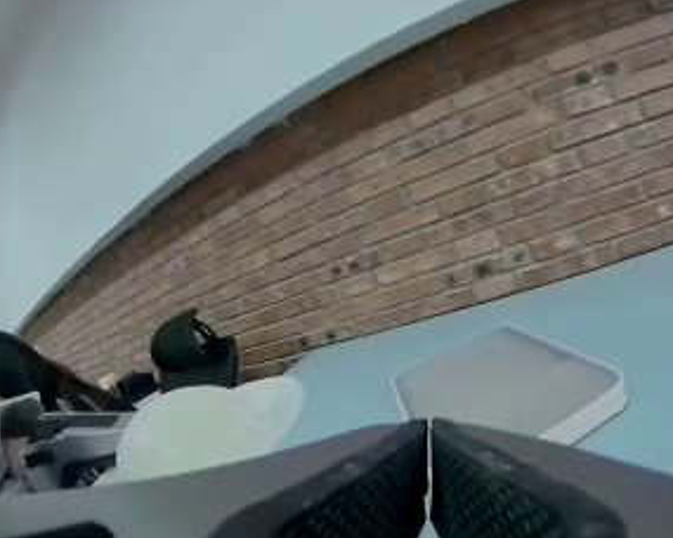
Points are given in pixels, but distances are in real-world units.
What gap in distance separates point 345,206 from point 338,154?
14.5cm

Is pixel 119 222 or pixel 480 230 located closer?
pixel 480 230

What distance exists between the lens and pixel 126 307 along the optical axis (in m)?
1.678

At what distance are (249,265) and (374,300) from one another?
0.454 m

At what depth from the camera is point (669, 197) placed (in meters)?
0.563

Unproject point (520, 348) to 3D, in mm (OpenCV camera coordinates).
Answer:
(270, 124, 481)

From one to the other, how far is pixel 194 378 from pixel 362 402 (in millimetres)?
694

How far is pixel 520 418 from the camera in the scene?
31.8 centimetres

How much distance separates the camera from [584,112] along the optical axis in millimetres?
627

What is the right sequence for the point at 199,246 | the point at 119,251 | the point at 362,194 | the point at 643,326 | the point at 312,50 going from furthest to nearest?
the point at 119,251 → the point at 199,246 → the point at 362,194 → the point at 312,50 → the point at 643,326

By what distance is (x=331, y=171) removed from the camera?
98.1 cm

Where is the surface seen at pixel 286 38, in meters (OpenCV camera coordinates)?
(-0.149, -0.569, 0.814)

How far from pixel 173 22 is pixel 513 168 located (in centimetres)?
113.1

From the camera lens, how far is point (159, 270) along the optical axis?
1.466 meters

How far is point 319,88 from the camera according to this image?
85.9 centimetres

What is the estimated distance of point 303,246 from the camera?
3.549 ft

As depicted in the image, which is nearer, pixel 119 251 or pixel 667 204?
pixel 667 204

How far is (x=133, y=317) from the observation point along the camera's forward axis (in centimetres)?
166.3

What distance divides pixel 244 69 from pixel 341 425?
88.4 centimetres

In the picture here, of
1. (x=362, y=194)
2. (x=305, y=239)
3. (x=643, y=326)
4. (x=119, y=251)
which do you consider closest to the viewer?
(x=643, y=326)

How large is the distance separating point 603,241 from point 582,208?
0.310 feet

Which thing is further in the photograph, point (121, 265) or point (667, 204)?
point (121, 265)

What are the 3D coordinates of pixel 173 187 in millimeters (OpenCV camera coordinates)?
(-562, -267, 1207)
